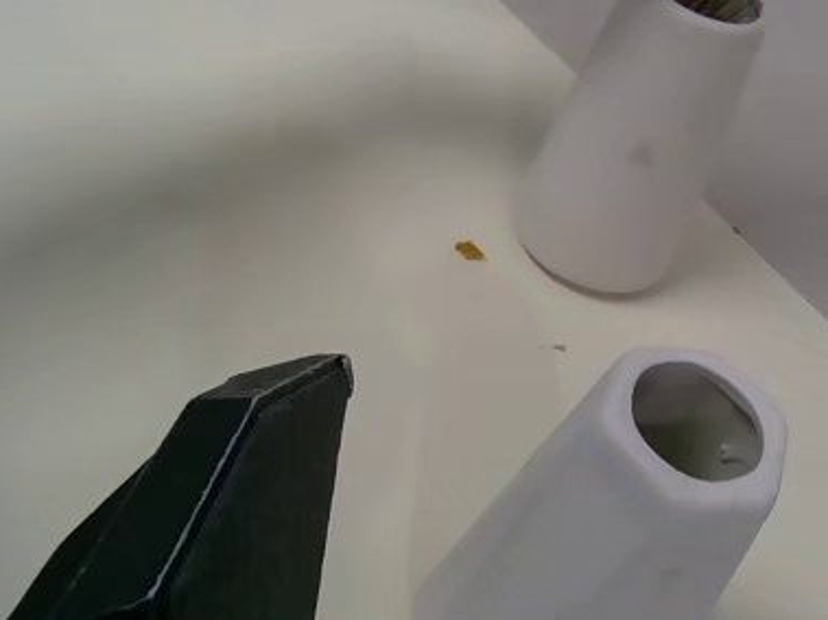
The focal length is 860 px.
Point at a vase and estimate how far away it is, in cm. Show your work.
Pixel: (610, 193)
Edge pixels: (568, 98), (714, 162)
Span in pixels = sqrt((714 - 568)^2 + (162 - 98)^2) = 159 px
Real span ≈ 6.8 cm
Distance = focal length * real span / span in pixels = 860 * 6.8 / 159 = 36.8 cm
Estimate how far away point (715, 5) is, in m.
0.348
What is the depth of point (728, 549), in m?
0.175
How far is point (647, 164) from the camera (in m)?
0.359
